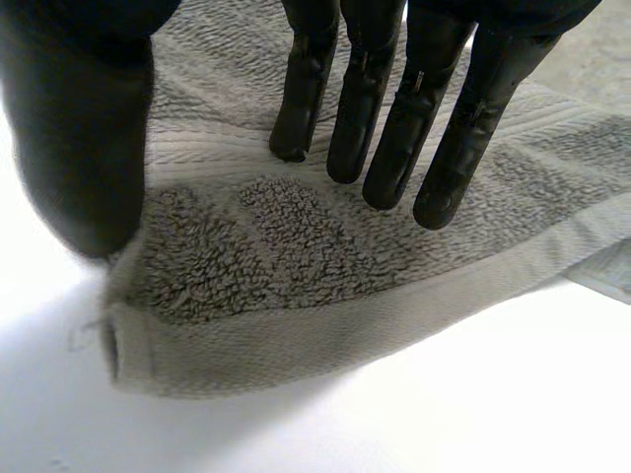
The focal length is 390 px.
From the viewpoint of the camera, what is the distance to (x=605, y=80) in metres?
0.551

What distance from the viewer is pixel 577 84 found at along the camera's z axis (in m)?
0.574

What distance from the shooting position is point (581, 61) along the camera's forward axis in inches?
22.27
